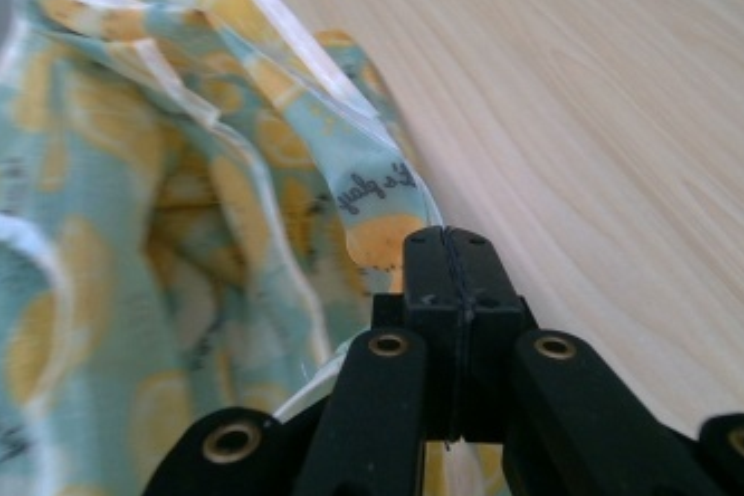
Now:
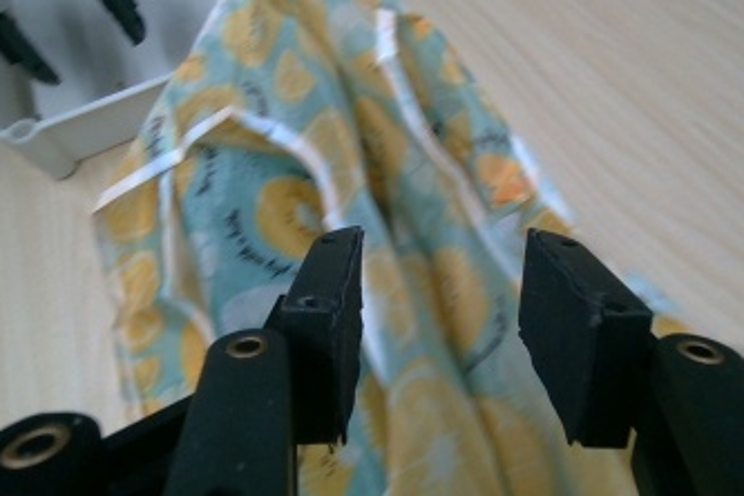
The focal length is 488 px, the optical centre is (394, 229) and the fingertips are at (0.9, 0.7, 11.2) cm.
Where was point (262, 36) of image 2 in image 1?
[53, 91]
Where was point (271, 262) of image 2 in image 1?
[10, 432]
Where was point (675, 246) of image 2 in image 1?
[641, 366]
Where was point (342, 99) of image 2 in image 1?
[136, 183]
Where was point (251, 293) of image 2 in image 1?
out of view
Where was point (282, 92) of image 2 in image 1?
[45, 177]
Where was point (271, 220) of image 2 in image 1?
[24, 362]
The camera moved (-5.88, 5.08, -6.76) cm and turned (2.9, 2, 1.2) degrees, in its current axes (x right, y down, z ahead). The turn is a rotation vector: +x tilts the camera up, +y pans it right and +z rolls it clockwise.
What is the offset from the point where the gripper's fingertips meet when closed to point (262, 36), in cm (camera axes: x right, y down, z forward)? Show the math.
In image 1: (53, 91)
Lens distortion: small
With the camera's turn undone = (53, 91) rotated by (-2.9, -2, -1.2) degrees = (29, 122)
Shift in x = 29 - 262 = -233 px
Pixels from centre = 29 - 394 = -365 px
Depth = (focal length * move right - pixels from centre * move ahead) / shift = (488 * (-5.88) - (-365) * (-6.76)) / (-233) = (-2869.44 - 2467.4) / (-233) = -5336.84 / (-233) = 22.9 cm
Right of the camera = (x - centre x) * depth / focal length = (262 - 394) * 22.9 / 488 = -6.2 cm
Down from the camera = (y - centre y) * depth / focal length = (36 - 229) * 22.9 / 488 = -9.1 cm
Offset = (right, down, depth) - fingertips = (-6.2, -9.1, 22.9) - (0.9, 0.7, 11.2) = (-7.1, -9.8, 11.7) cm
Is that point where the fingertips would close? no
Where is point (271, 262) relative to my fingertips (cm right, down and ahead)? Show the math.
In image 1: (10, 432)
Lens distortion: small
With the camera's turn undone = (10, 432) rotated by (-2.9, -2, -1.2) degrees = (-23, 477)
Shift in x = -23 - 271 = -294 px
Pixels from centre = -23 - 394 = -417 px
Depth = (focal length * move right - pixels from centre * move ahead) / shift = (488 * (-5.88) - (-417) * (-6.76)) / (-294) = (-2869.44 - 2818.92) / (-294) = -5688.36 / (-294) = 19.3 cm
Right of the camera = (x - centre x) * depth / focal length = (271 - 394) * 19.3 / 488 = -4.9 cm
Down from the camera = (y - centre y) * depth / focal length = (262 - 229) * 19.3 / 488 = 1.3 cm
Offset = (right, down, depth) - fingertips = (-4.9, 1.3, 19.3) - (0.9, 0.7, 11.2) = (-5.8, 0.6, 8.1) cm
Is that point where the fingertips would close? no
